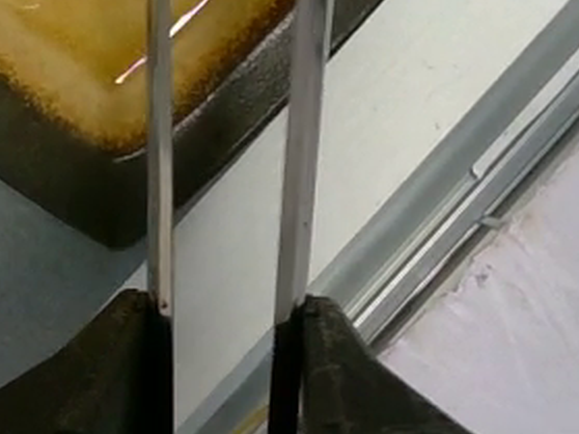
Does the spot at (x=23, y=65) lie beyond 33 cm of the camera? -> nope
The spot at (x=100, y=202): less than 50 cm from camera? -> yep
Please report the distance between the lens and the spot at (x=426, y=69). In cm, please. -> 28.5 cm
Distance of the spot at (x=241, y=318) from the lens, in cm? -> 28.5 cm
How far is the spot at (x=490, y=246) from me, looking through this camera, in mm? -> 310 mm
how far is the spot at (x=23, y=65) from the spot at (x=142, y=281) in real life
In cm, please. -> 8.0 cm
